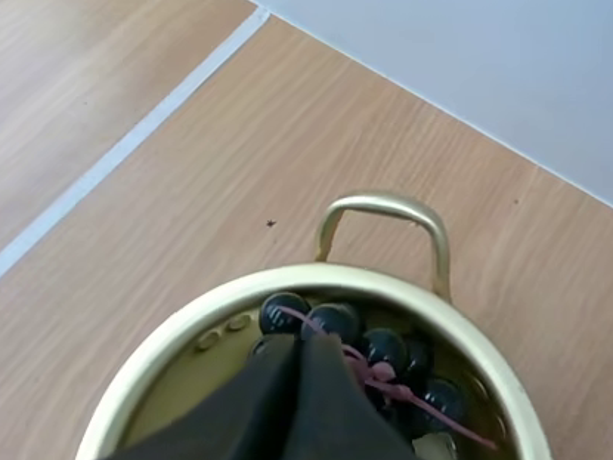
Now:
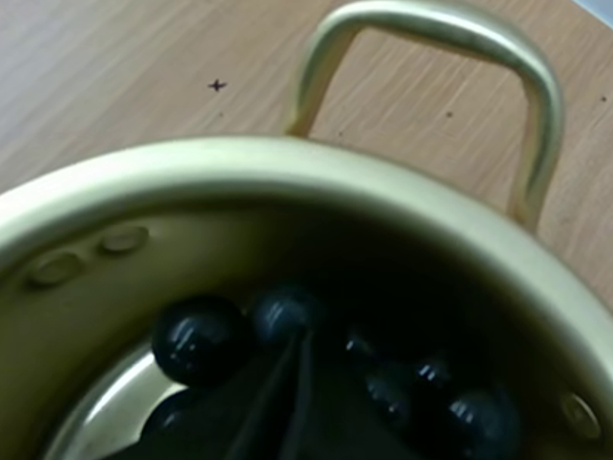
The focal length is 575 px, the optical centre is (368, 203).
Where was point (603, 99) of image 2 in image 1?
[516, 202]
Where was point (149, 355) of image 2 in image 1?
hidden
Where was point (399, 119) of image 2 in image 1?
[385, 231]
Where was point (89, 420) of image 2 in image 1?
hidden
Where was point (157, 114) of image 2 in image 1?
[236, 246]
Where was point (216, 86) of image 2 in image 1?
[270, 224]
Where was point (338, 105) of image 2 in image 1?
[346, 227]
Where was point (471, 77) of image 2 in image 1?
[428, 198]
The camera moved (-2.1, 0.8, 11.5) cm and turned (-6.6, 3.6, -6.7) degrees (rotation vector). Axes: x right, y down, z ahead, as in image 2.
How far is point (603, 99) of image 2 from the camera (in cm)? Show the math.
Same point in image 1: (516, 202)
Lens distortion: small
With the camera's turn undone = (516, 202) rotated by (6.6, -3.6, 6.7) degrees = (482, 151)
Parallax in x = 482 − 603 = -121 px
Pixels from centre = 482 − 368 = 114 px
Depth = (focal length × move right − pixels from centre × move ahead) ÷ parallax = (575 × (-2.1) − 114 × 11.5) ÷ (-121) = (-1207.5 − 1311) ÷ (-121) = -2518.5 ÷ (-121) = 20.8 cm
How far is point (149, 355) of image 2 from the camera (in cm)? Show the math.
Same point in image 1: hidden, so can't triangulate
Estimated depth ≈ 15.4 cm
